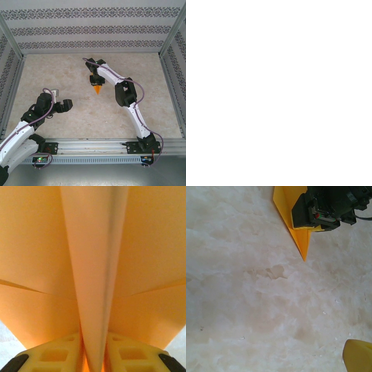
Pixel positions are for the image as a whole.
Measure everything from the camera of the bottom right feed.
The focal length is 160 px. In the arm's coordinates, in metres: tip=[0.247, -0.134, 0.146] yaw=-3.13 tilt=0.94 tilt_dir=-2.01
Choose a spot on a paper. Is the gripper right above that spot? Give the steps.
Paper: pixel (284, 200)
Going straight down, the gripper lands at: (206, 346)
Gap right in the image ≈ 0.122 m
Gap up in the image ≈ 0.292 m
Image right, in the arm's axes = (cos(yaw), sin(yaw)) = (cos(-3.13), sin(-3.13)) = (-1.000, -0.012)
Image up, in the arm's axes = (-sin(yaw), cos(yaw)) = (0.012, -1.000)
Move = gap right × image right + gap up × image up = 0.122 × (-1.000, -0.012) + 0.292 × (0.012, -1.000) = (-0.118, -0.293) m
Target = tip + move = (0.247, -0.134) + (-0.118, -0.293) = (0.129, -0.427) m
Distance to move = √((-0.118)² + (-0.293)²) = 0.316 m
Lined up (within 0.02 m)? 0.316 ≥ 0.02, so no
